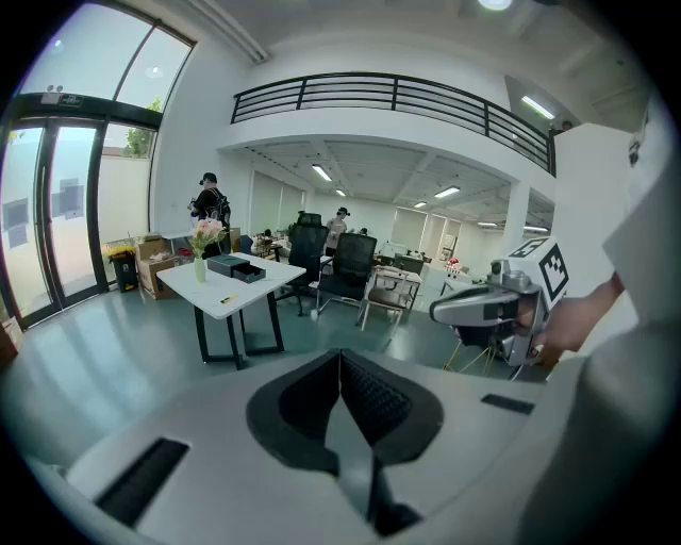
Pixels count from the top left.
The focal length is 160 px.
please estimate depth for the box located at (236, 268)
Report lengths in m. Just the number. 0.83
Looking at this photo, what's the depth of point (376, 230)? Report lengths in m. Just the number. 5.28
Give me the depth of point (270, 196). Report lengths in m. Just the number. 4.62
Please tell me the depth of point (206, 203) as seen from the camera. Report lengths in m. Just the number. 1.79
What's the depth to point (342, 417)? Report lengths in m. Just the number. 0.82
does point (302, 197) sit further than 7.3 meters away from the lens no
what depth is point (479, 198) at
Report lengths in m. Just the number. 3.32
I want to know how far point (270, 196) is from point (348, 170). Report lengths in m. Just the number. 2.52
